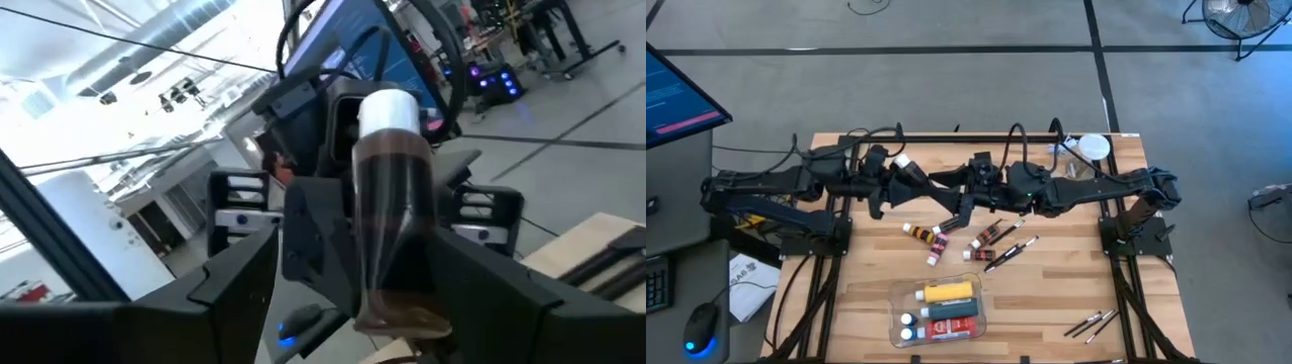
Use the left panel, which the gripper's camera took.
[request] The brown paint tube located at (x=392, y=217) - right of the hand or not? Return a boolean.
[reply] True
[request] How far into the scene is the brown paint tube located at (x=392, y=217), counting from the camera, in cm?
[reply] The camera is separated from the brown paint tube located at (x=392, y=217) by 10.8 cm.
